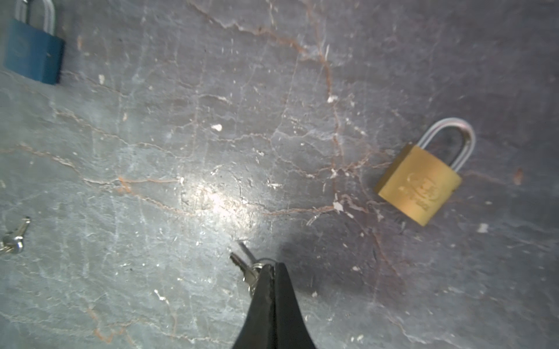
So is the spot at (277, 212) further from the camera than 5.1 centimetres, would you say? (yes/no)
Yes.

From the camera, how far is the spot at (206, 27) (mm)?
Roughly 96 millimetres.

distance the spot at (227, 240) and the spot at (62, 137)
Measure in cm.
~11.5 centimetres

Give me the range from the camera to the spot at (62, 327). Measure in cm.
Depth: 13.6 centimetres.

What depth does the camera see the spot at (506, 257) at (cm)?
Approximately 8.9 centimetres.

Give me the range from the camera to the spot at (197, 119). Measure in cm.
10.3 centimetres from the camera.

